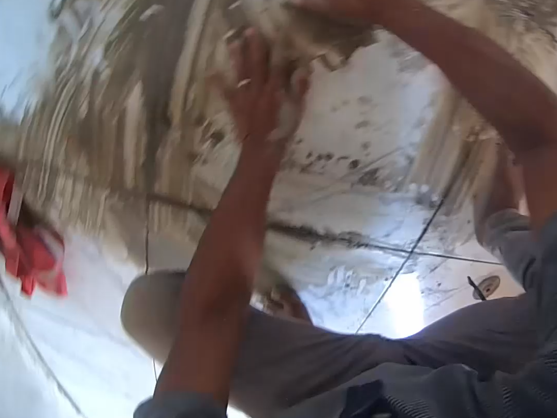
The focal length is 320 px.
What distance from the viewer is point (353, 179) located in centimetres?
50.4

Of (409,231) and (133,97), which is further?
(409,231)

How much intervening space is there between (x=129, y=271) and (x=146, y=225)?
13.9 centimetres

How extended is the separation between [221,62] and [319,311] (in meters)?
0.548

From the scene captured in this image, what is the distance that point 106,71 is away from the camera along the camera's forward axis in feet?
1.286

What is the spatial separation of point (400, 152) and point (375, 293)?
0.344m

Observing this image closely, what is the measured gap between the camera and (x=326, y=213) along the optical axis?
54.1 centimetres

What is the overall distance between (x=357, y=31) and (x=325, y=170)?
0.718ft

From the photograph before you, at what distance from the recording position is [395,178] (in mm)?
501

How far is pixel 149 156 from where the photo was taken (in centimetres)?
47.5

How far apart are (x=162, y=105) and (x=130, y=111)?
0.181 ft

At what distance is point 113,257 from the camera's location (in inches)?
23.27

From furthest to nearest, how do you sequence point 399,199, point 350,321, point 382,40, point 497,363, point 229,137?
1. point 350,321
2. point 399,199
3. point 229,137
4. point 382,40
5. point 497,363

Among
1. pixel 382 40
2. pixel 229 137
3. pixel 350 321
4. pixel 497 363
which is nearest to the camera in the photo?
pixel 497 363

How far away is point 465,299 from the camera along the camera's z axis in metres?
0.692

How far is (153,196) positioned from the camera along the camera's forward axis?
51.9cm

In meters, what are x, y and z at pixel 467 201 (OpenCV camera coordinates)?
(0.361, -0.009, 0.536)

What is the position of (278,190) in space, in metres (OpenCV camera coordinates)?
(-0.001, -0.029, 0.512)

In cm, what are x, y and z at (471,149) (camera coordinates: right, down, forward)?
(33.4, -10.0, 47.4)

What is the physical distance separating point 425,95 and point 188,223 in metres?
0.446

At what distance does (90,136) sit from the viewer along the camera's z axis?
1.473ft

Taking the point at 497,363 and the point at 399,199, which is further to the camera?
the point at 399,199

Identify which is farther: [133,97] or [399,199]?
[399,199]
